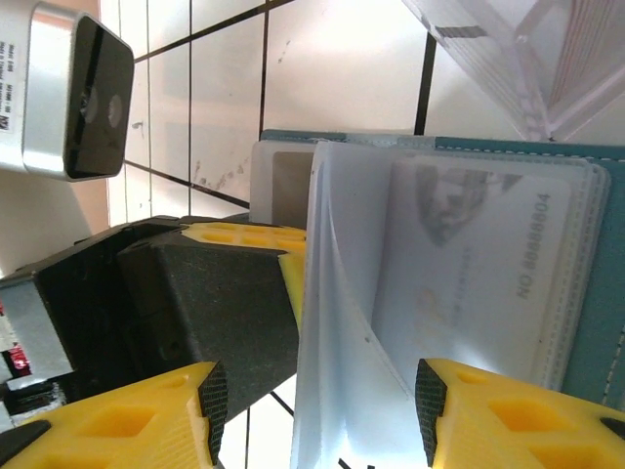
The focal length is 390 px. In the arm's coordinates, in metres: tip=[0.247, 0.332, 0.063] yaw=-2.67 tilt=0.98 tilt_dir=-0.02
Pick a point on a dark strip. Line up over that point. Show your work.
Dark strip: at (431, 43)
Spot straight below the gripper: (333, 376)
Offset right in the image ≈ -0.003 m
Offset up in the image ≈ 0.093 m
Image right, in the arm's axes = (cos(yaw), sin(yaw)) = (cos(-2.67), sin(-2.67)) = (-0.891, -0.454)
Image up, in the arm's axes = (-sin(yaw), cos(yaw)) = (0.454, -0.891)
Move = offset right × image right + offset up × image up = -0.003 × (-0.891, -0.454) + 0.093 × (0.454, -0.891) = (0.045, -0.082) m
New position = tip + move = (0.247, 0.332) + (0.045, -0.082) = (0.292, 0.250) m
Distance to move = √(0.045² + (-0.082)²) = 0.094 m
Already lined up (within 0.02 m)? 0.094 ≥ 0.02, so no
